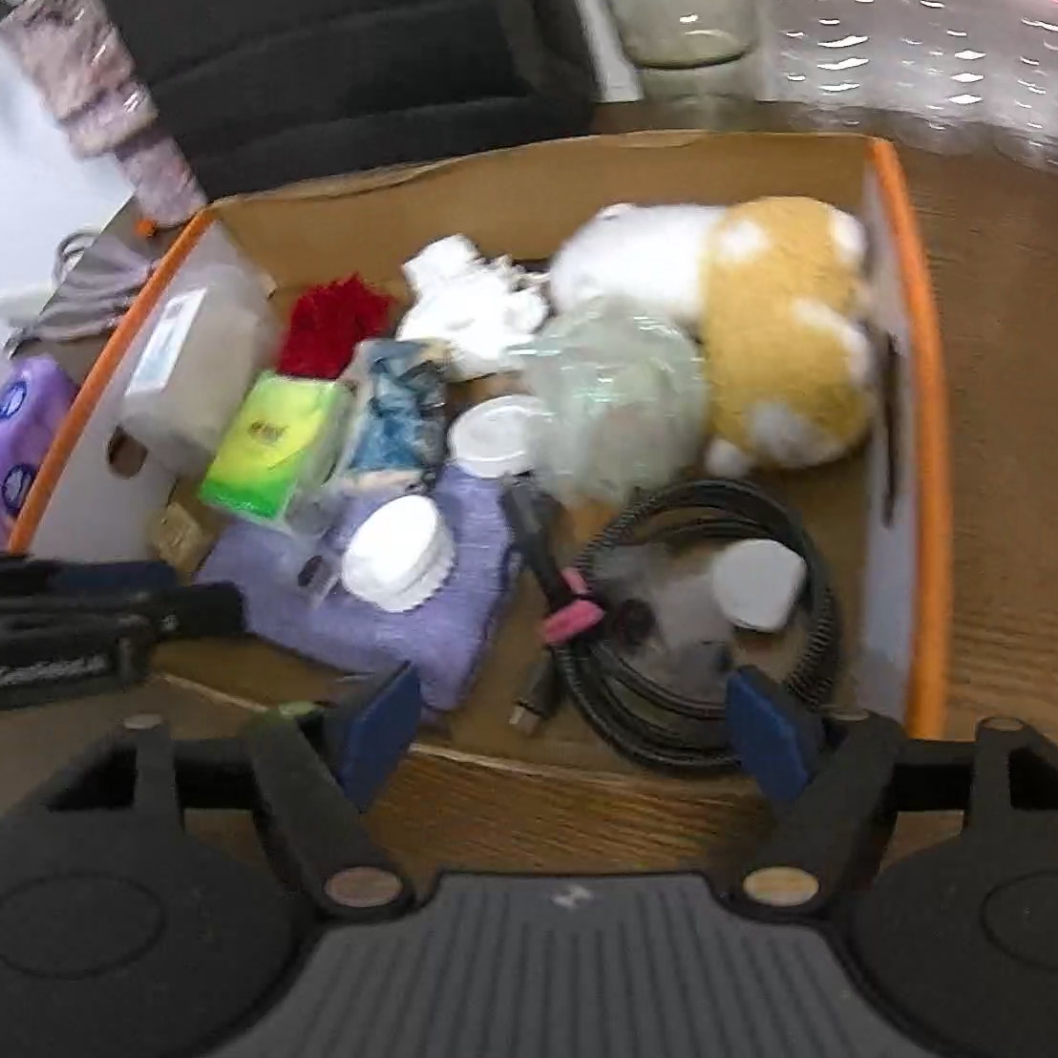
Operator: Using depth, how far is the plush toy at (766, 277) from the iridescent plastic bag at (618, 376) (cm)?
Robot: The distance is about 6.5 centimeters.
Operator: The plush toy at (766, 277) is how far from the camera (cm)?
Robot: 22.3 centimeters or so.
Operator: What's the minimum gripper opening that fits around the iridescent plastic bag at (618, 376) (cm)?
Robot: 5.4 centimeters or so.
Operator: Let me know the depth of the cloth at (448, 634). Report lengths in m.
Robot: About 0.232 meters.
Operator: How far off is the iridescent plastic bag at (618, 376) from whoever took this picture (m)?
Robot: Estimated at 0.212 meters.
